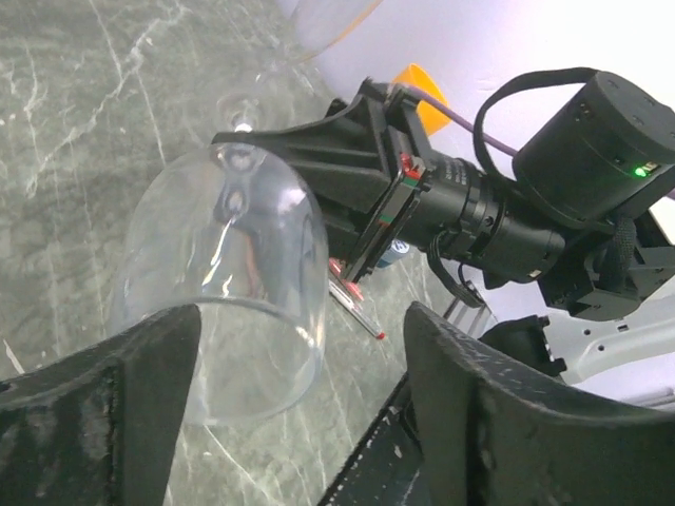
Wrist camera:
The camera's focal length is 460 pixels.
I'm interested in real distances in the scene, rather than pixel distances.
line length the point at <401, 292> to the point at <340, 478> ... 276 mm
line length the point at <615, 337> to the point at <378, 60> ... 548 mm
line length the point at <38, 235> to the point at <315, 171> ... 205 mm
depth at the point at <401, 292> ... 607 mm
the point at <378, 60> or the point at <615, 337> in front ... The point at <615, 337>
the point at <340, 478> depth value ... 382 mm
the point at <315, 171> depth ... 204 mm
the point at <660, 141> range from camera ... 210 mm
